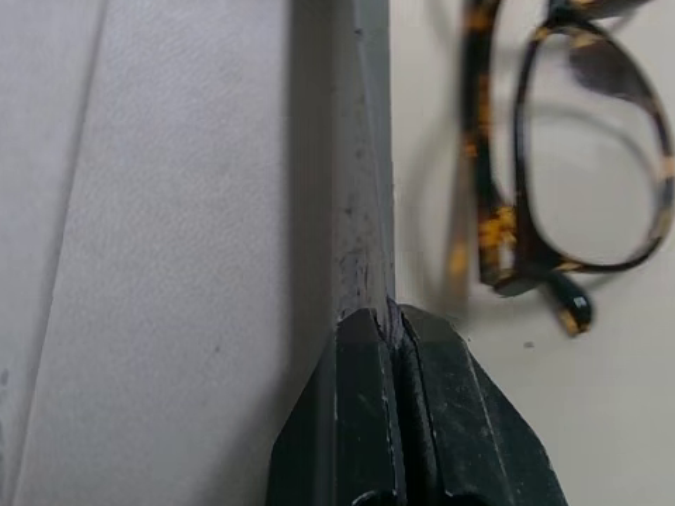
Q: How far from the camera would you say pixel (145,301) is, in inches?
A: About 4 inches.
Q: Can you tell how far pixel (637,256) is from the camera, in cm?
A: About 11 centimeters.
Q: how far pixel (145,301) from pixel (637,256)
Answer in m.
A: About 0.10 meters.
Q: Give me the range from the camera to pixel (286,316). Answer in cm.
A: About 10 centimeters.
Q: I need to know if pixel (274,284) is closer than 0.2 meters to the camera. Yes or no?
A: Yes.
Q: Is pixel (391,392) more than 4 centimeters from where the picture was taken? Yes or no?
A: Yes.
